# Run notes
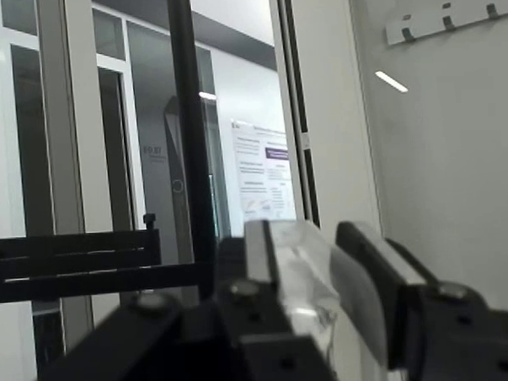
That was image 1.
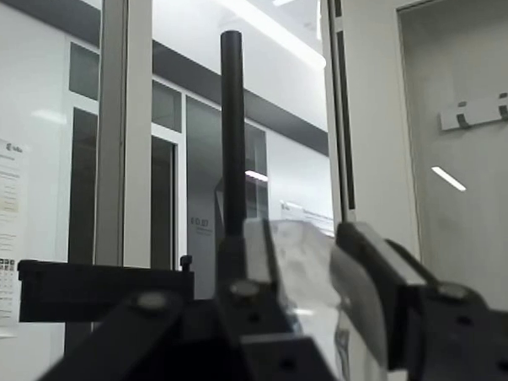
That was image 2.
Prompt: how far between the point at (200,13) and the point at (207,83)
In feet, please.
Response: 1.6 feet

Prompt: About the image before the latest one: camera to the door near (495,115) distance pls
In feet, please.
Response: 6.4 feet

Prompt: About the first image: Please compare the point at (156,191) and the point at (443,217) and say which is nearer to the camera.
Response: The point at (443,217)

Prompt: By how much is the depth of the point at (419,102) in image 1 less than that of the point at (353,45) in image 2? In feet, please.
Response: 1.1 feet

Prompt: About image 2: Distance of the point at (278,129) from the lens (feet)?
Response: 14.7 feet

